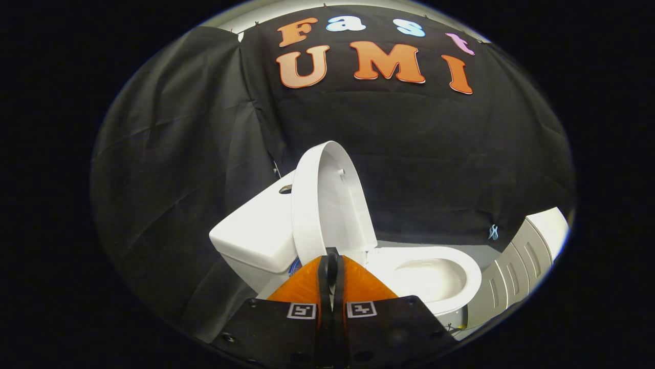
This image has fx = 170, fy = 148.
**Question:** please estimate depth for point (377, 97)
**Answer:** 29.6 inches

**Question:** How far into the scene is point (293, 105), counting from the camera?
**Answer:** 36.0 inches

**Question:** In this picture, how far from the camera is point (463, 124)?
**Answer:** 26.1 inches

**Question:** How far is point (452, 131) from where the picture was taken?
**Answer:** 28.1 inches

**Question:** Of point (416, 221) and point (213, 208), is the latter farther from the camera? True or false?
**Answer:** false

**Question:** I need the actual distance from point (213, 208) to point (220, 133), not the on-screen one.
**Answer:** 19.7 inches

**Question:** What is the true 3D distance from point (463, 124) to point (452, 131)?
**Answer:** 4.2 inches

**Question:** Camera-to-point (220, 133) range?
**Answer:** 29.9 inches

